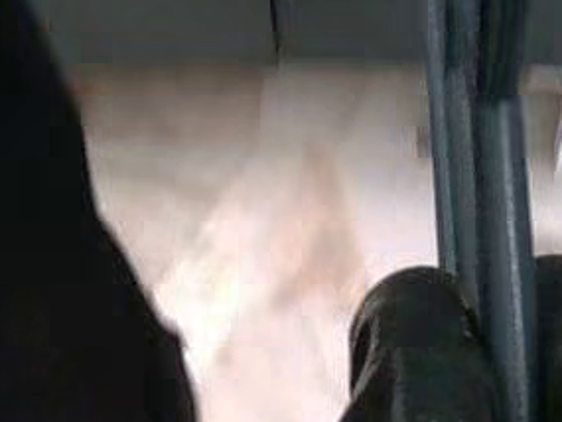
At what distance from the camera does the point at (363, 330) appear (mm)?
78 millimetres
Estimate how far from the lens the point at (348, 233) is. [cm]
100.9 centimetres
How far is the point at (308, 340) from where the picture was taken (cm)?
90.9 centimetres
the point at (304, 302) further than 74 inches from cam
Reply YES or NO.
NO
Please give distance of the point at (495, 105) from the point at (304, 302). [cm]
87.6 centimetres
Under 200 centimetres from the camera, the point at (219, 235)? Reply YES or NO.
YES
